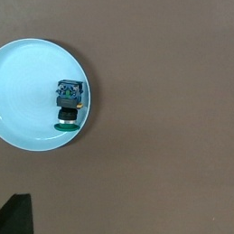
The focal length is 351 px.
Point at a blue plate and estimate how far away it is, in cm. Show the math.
Pixel: (23, 99)
Opposite edges: (34, 39), (34, 151)
Apparent size = 151 − 39 = 112 px
Real size ≈ 18.4 cm
Depth = focal length × real size / apparent size = 351 × 18.4 / 112 = 57.7 cm
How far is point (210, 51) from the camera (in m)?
0.548
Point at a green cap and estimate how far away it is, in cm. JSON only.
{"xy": [69, 103], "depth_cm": 54.2}
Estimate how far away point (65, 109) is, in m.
0.547
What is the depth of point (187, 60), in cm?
55.3
